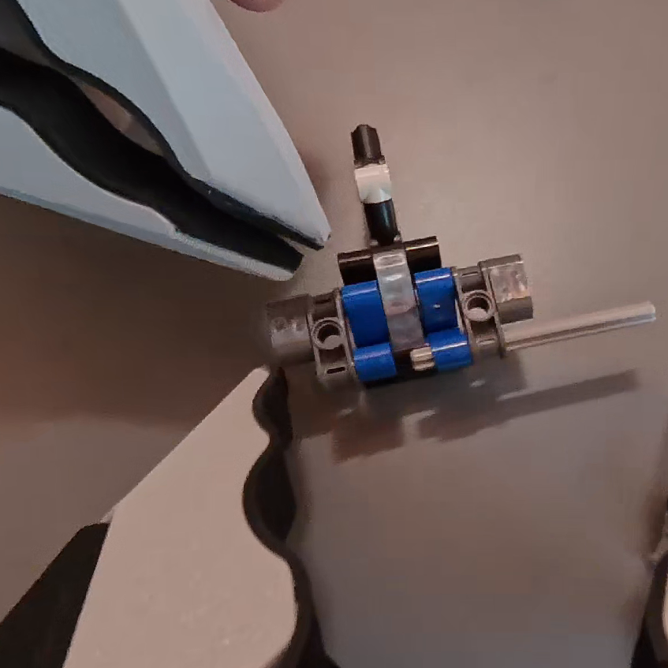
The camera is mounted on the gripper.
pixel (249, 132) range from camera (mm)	123
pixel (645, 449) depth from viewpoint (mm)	139
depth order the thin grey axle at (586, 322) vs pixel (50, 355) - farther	pixel (50, 355)
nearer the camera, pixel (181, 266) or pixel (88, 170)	pixel (88, 170)
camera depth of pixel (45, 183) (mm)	132
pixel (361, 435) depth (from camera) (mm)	155
